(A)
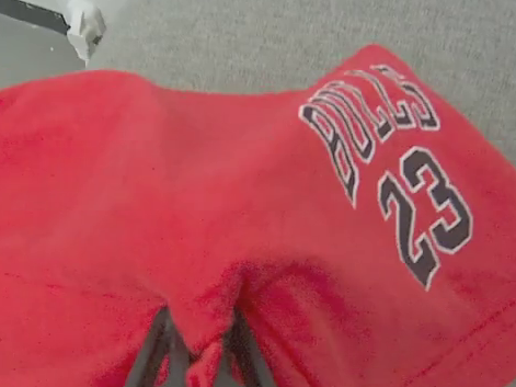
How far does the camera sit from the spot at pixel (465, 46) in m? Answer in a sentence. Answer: The camera sees the spot at pixel (465, 46) at a depth of 0.250 metres.
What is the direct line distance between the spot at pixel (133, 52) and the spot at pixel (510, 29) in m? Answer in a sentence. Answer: The segment joining the spot at pixel (133, 52) and the spot at pixel (510, 29) has a length of 0.174 metres.
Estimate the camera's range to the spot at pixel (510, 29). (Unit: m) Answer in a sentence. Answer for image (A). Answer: Measured from the camera, the spot at pixel (510, 29) is 0.257 metres away.
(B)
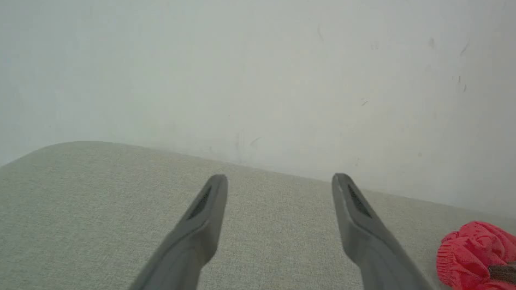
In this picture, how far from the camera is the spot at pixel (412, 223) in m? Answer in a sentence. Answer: From the viewpoint of this photo, the spot at pixel (412, 223) is 0.353 metres away.
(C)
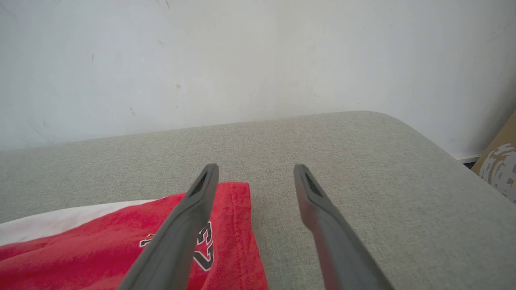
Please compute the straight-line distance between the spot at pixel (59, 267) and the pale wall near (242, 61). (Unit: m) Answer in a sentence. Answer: From the spot at pixel (59, 267) to the pale wall near (242, 61) it is 0.407 metres.
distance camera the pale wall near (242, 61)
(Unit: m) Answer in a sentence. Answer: Measured from the camera, the pale wall near (242, 61) is 0.423 metres away.
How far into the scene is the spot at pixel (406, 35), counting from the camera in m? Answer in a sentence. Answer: The camera depth at the spot at pixel (406, 35) is 0.414 metres.
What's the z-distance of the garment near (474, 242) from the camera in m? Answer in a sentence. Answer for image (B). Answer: The depth of the garment near (474, 242) is 0.252 metres.
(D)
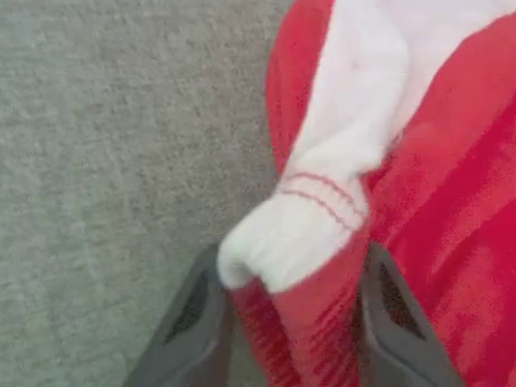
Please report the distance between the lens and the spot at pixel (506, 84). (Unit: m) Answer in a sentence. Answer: In this image, the depth of the spot at pixel (506, 84) is roughly 0.126 metres.
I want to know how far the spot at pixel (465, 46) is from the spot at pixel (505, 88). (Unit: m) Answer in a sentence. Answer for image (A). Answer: The segment joining the spot at pixel (465, 46) and the spot at pixel (505, 88) has a length of 0.027 metres.
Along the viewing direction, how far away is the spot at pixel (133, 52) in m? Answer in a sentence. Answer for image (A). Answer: The distance between the lens and the spot at pixel (133, 52) is 0.263 metres.
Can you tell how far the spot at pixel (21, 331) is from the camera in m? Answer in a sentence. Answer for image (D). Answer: The spot at pixel (21, 331) is at a depth of 0.093 metres.
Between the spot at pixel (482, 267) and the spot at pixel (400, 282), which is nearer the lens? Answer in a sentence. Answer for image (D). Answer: Between the spot at pixel (400, 282) and the spot at pixel (482, 267), the one that comes first in depth is the spot at pixel (400, 282).
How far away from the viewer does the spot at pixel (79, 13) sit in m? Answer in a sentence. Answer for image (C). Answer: The spot at pixel (79, 13) is at a depth of 0.348 metres.
